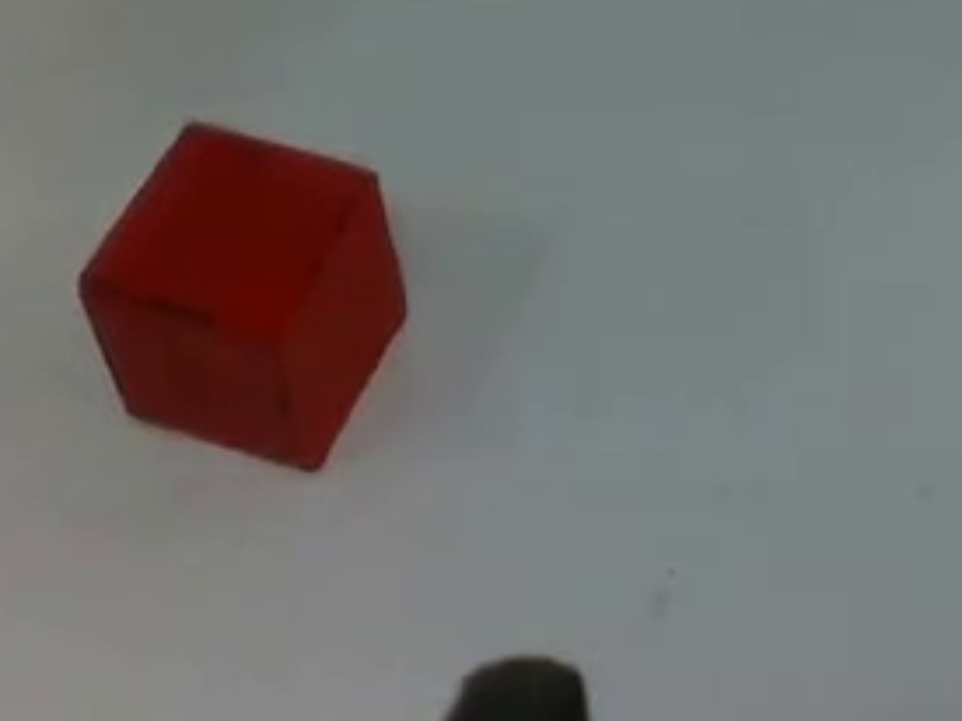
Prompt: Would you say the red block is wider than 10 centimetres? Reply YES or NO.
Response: NO

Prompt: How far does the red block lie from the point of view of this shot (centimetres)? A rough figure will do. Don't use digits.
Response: forty-three centimetres

